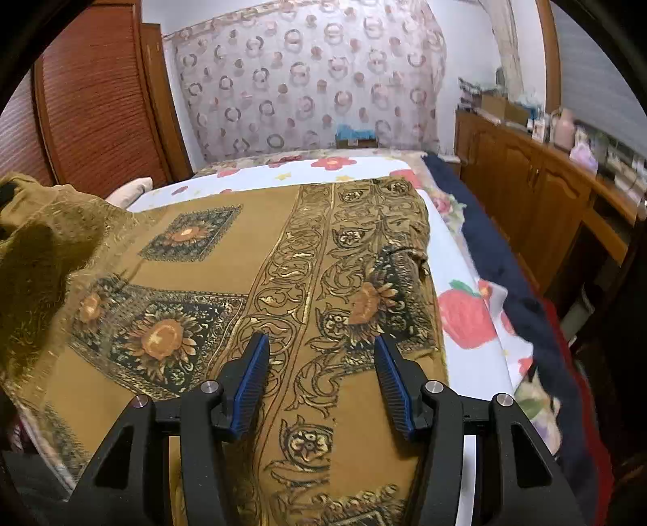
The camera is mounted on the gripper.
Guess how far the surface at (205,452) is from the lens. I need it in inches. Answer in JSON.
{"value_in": 1.9}

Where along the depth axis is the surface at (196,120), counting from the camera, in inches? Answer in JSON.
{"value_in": 66.8}

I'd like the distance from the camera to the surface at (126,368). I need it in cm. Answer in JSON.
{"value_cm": 10.5}

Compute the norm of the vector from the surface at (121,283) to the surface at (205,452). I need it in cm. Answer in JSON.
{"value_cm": 19.3}

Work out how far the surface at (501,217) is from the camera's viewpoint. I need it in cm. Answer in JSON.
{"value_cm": 116.8}

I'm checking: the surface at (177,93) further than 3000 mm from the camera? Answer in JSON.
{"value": false}

